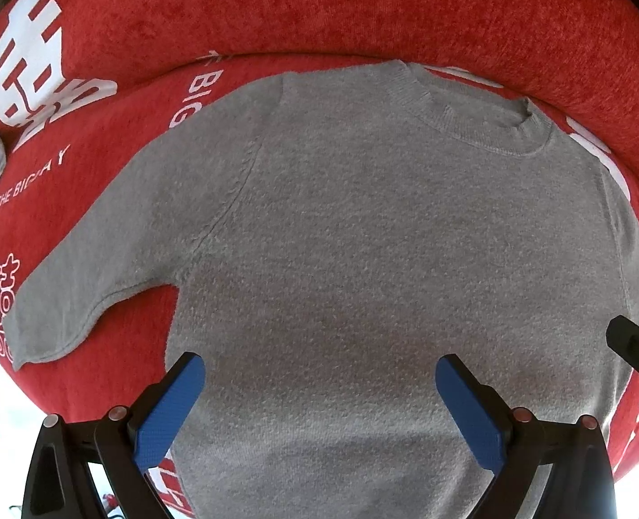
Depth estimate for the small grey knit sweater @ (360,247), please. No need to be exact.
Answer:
16 centimeters
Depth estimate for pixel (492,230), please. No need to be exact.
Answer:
16 centimeters
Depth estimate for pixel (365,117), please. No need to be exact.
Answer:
19 centimeters
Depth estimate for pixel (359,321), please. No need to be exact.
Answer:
15 centimeters
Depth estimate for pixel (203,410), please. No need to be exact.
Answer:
14 centimeters
